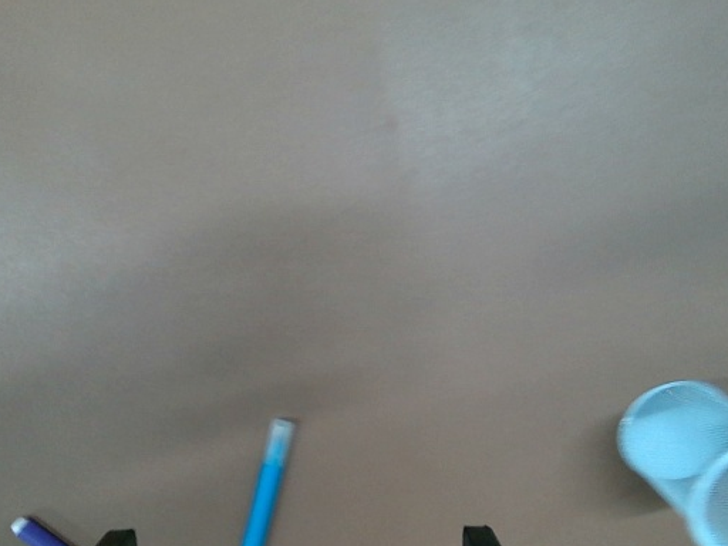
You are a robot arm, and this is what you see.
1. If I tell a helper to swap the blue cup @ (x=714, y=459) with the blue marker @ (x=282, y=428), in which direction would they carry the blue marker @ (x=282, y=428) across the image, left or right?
right
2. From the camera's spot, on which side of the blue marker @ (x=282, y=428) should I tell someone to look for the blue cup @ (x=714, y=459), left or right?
right
